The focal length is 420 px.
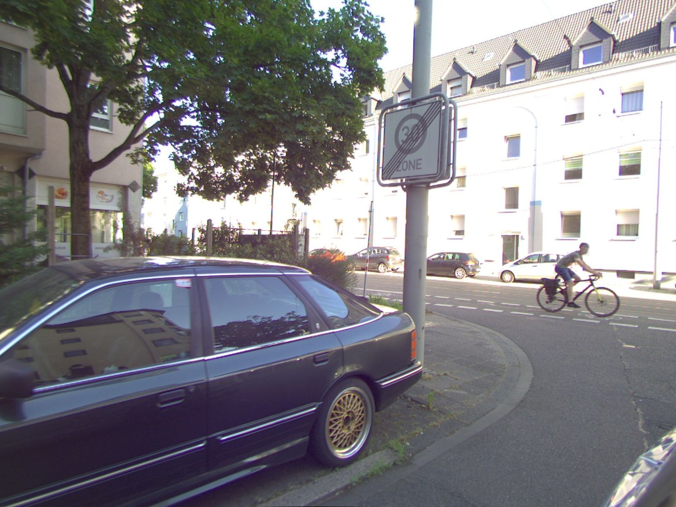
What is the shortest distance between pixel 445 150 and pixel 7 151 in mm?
12184

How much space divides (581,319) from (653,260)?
1568cm

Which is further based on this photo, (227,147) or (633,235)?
(633,235)

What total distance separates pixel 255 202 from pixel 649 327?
37396 millimetres

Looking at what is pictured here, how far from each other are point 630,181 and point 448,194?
963cm

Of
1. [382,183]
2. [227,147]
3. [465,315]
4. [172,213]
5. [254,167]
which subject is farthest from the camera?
[172,213]

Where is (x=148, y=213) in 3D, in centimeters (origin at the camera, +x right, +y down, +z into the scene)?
(-3447, -704, 7437)

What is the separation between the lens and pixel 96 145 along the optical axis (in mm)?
12880

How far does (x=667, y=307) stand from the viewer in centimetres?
1220

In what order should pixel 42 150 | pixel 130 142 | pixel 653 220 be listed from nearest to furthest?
1. pixel 130 142
2. pixel 42 150
3. pixel 653 220

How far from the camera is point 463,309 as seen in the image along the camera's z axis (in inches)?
424

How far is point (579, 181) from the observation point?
23375 mm

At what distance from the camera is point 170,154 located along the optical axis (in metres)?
10.8

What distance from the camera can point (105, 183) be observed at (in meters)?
13.3

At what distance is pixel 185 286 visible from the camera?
228cm

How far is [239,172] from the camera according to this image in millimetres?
11479

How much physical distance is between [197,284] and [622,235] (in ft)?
81.8

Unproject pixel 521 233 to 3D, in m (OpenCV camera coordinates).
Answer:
(10.81, -1.15, 25.37)

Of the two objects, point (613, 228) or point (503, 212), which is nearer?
point (613, 228)

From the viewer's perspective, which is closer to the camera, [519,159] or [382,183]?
[382,183]

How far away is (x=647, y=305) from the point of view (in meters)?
12.4

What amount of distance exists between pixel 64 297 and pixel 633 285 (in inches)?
918

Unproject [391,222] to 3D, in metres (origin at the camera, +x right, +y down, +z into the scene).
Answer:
(3.91, -2.18, 31.32)
